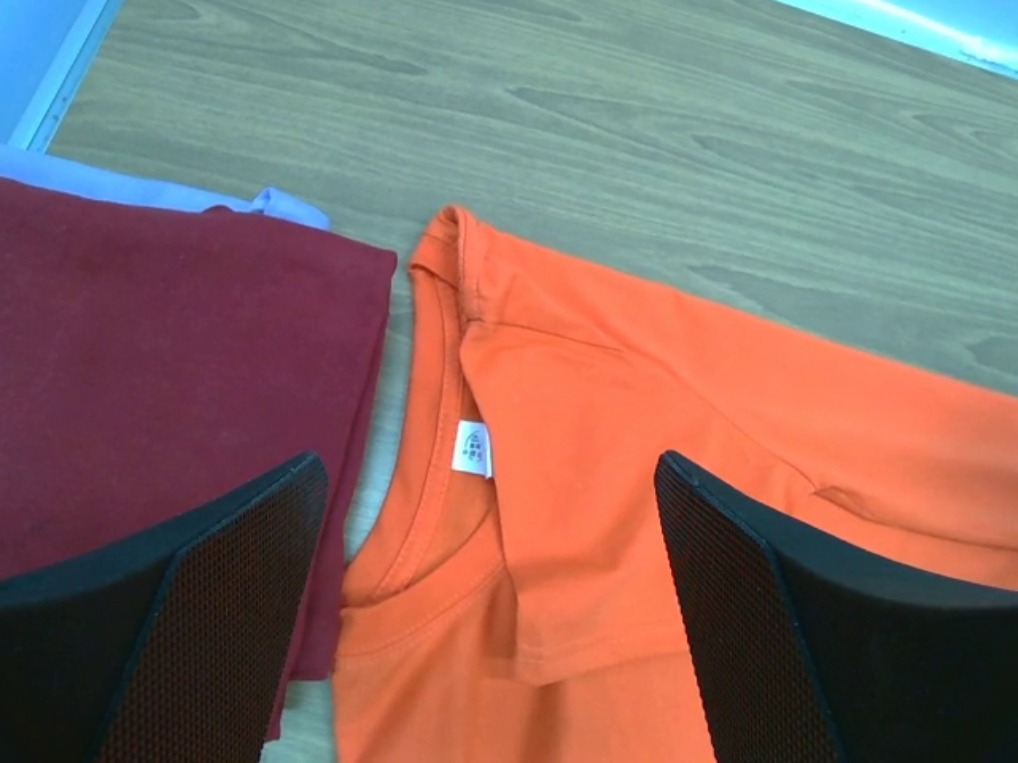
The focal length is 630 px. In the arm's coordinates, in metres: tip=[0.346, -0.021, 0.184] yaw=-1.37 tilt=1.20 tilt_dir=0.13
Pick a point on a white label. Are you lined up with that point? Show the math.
White label: at (471, 457)
Going straight down, the gripper lands at: (443, 531)
Offset right in the picture ≈ 0.012 m
Offset up in the picture ≈ 0.036 m
Picture right, in the arm's axes = (cos(yaw), sin(yaw)) = (cos(-1.37), sin(-1.37)) = (0.199, -0.980)
Picture up, in the arm's axes = (-sin(yaw), cos(yaw)) = (0.980, 0.199)
Move = offset right × picture right + offset up × picture up = 0.012 × (0.199, -0.980) + 0.036 × (0.980, 0.199) = (0.038, -0.005) m
New position = tip + move = (0.346, -0.021) + (0.038, -0.005) = (0.384, -0.026) m
Distance to move = √(0.038² + (-0.005)²) = 0.038 m
Lined up (within 0.02 m)? 0.038 ≥ 0.02, so no
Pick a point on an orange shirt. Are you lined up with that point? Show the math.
Orange shirt: at (514, 635)
Going straight down, the gripper lands at: (443, 531)
Offset right in the picture ≈ 0.033 m
Offset up in the picture ≈ -0.047 m
Picture right, in the arm's axes = (cos(yaw), sin(yaw)) = (cos(-1.37), sin(-1.37)) = (0.199, -0.980)
Picture up, in the arm's axes = (-sin(yaw), cos(yaw)) = (0.980, 0.199)
Move = offset right × picture right + offset up × picture up = 0.033 × (0.199, -0.980) + (-0.047) × (0.980, 0.199) = (-0.039, -0.042) m
New position = tip + move = (0.346, -0.021) + (-0.039, -0.042) = (0.307, -0.063) m
Distance to move = √((-0.039)² + (-0.042)²) = 0.057 m
Lined up (within 0.02 m)? 0.057 ≥ 0.02, so no
